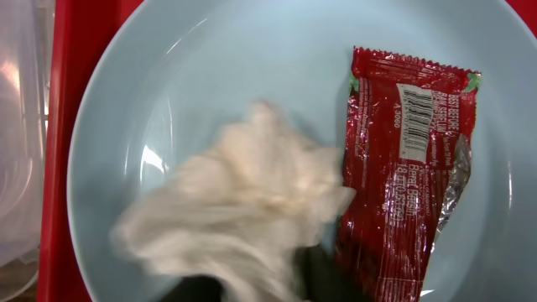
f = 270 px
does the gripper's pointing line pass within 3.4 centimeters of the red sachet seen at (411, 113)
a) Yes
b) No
b
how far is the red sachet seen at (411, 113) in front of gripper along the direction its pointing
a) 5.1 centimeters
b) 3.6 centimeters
b
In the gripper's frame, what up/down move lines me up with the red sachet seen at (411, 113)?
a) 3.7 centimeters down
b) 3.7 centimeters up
b
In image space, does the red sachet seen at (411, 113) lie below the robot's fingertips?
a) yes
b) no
b
